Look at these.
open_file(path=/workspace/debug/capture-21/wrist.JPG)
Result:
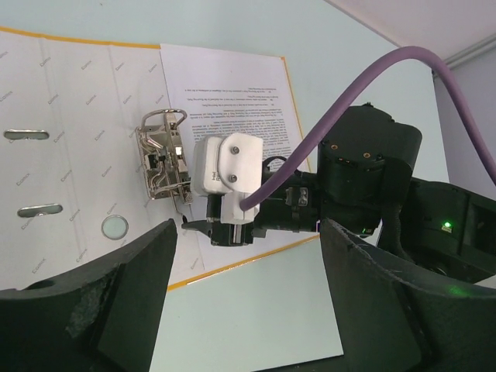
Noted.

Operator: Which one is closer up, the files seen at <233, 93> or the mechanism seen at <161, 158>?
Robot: The mechanism
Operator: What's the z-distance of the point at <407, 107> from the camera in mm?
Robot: 733mm
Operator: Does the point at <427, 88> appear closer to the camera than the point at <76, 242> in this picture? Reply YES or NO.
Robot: NO
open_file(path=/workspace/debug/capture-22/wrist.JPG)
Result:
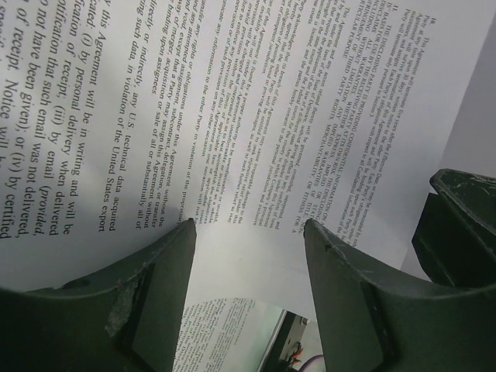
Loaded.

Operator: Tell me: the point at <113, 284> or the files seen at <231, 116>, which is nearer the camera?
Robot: The point at <113, 284>
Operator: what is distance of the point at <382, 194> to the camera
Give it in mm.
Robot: 184mm
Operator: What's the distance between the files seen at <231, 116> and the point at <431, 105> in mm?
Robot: 123mm
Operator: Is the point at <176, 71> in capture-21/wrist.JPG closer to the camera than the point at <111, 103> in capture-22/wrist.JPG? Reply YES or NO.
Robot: NO
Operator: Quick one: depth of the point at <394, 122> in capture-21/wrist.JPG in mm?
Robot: 212mm
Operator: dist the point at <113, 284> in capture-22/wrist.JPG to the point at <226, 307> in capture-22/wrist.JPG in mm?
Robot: 145mm
